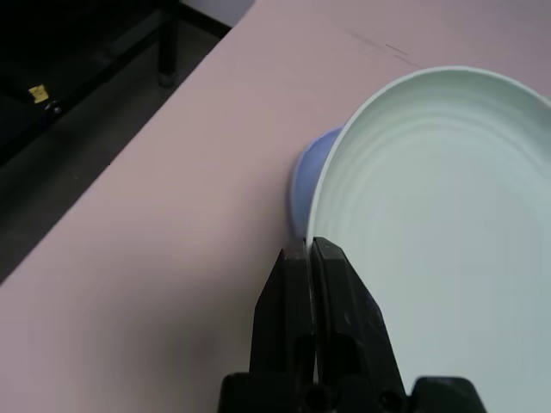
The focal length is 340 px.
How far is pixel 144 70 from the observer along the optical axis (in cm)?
128.9

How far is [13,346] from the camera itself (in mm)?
176

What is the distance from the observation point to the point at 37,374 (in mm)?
173

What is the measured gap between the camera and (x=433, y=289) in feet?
0.532

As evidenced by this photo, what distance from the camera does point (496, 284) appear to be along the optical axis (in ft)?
0.548

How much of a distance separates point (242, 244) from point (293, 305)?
160 mm

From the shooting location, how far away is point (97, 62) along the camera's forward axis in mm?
834

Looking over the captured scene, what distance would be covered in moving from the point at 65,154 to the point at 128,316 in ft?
3.378

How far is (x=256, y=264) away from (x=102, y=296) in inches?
3.87

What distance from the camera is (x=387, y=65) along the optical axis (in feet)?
1.400

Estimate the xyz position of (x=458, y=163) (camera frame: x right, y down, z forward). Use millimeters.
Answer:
(93, -23, 172)

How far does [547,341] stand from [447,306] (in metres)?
0.049

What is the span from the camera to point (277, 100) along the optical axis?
1.091ft

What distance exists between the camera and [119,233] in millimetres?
222

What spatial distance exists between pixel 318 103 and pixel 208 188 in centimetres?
15.9

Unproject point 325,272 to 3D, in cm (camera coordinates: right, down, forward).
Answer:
(1.4, 1.8, 9.6)

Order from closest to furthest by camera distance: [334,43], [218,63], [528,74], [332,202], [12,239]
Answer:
[332,202] → [218,63] → [334,43] → [528,74] → [12,239]

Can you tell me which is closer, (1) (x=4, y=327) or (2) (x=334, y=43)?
(1) (x=4, y=327)

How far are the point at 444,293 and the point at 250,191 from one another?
0.513 ft

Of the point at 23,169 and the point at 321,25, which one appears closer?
the point at 321,25

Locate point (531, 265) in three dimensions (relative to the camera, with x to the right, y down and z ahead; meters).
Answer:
(0.129, 0.029, 0.170)

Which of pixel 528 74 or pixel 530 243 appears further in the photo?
pixel 528 74

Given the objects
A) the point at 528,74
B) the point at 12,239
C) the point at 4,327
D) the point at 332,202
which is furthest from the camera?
the point at 12,239
